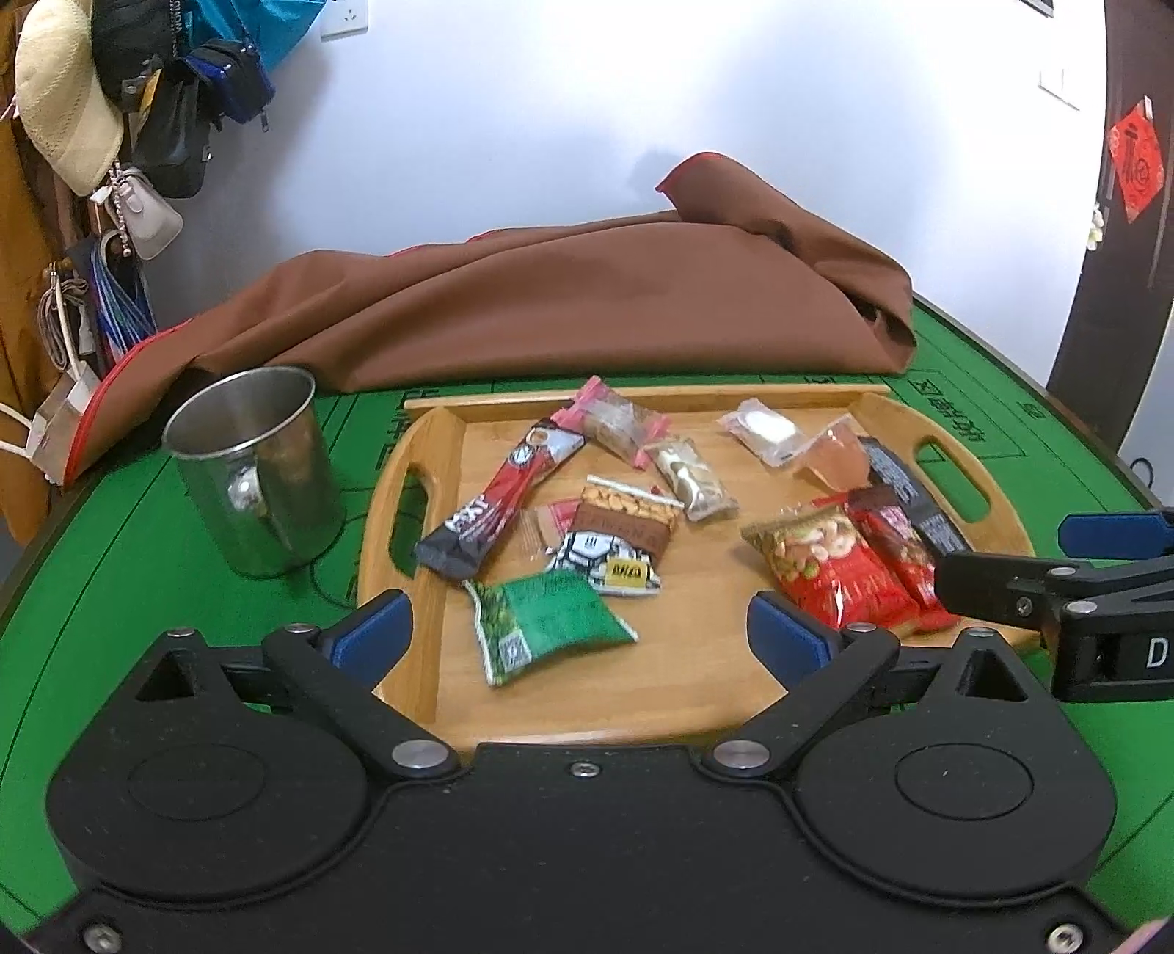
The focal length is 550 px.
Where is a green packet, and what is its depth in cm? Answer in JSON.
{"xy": [547, 624], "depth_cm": 21.9}
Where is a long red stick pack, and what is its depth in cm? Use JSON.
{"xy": [505, 498], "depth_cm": 29.1}
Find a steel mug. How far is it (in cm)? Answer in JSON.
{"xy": [252, 470], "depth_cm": 21.9}
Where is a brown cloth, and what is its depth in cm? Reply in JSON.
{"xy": [558, 301], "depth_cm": 46.6}
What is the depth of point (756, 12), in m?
0.659
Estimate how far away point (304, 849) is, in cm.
4.0
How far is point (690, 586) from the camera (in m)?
0.260
